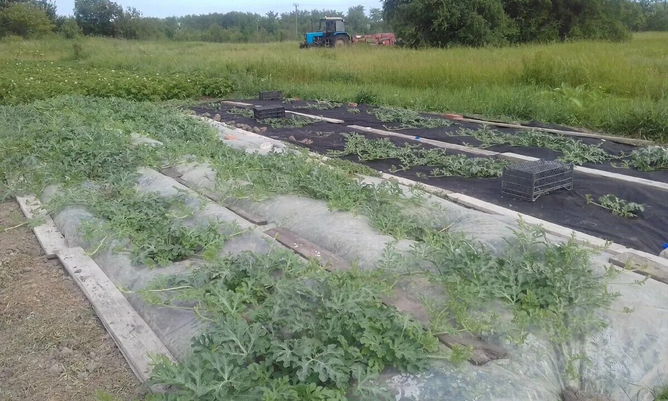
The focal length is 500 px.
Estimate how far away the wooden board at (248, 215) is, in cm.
408.2
